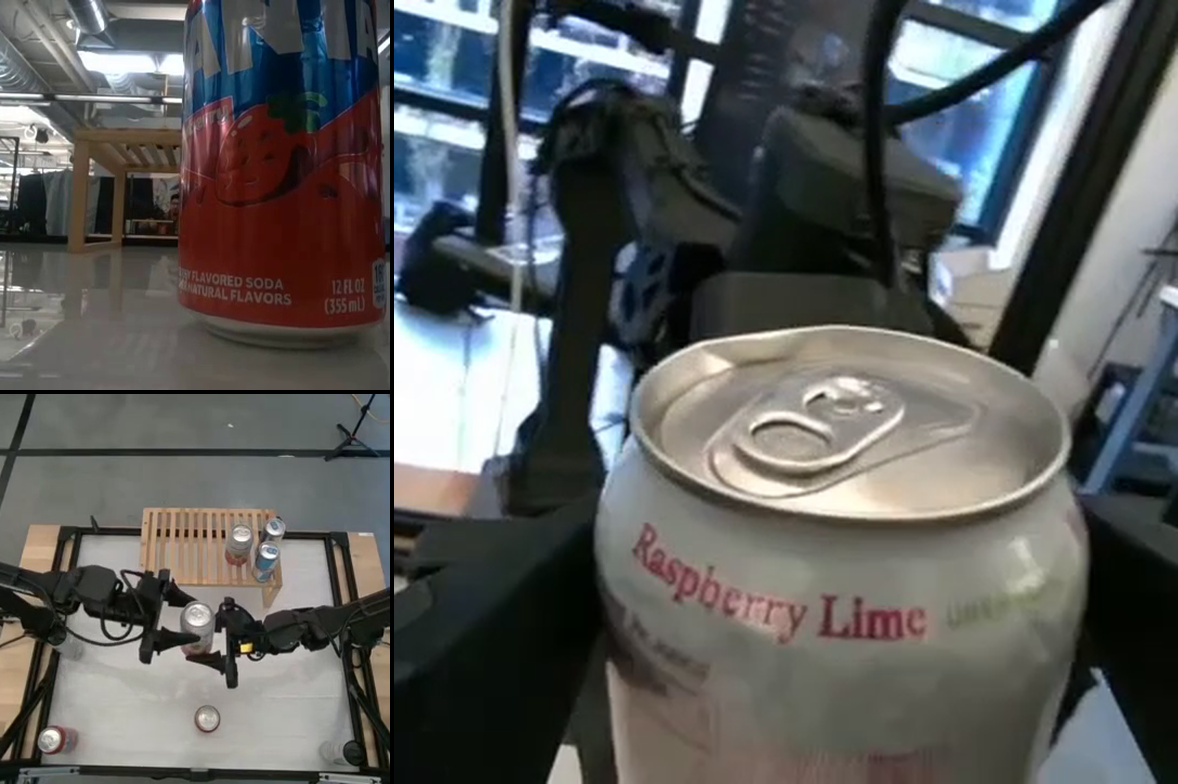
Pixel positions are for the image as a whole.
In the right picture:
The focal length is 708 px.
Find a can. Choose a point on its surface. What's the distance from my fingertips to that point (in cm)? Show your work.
Where the fingertips would meet: pixel (833, 523), depth ≈ 11.0 cm
Can: pixel (841, 568), depth ≈ 7.4 cm
Forward = object depth − fingertip depth = 7.4 − 11.0 = -3.6 cm
Right of the fingertips ≈ -0.2 cm
Down from the fingertips ≈ -0.1 cm
Total distance = √(forward² + right² + down²) = √((-3.6)² + (-0.2)² + (-0.1)²) = 3.6 cm
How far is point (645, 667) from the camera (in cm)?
8.2
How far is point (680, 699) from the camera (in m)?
0.080
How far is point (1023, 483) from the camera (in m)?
0.083
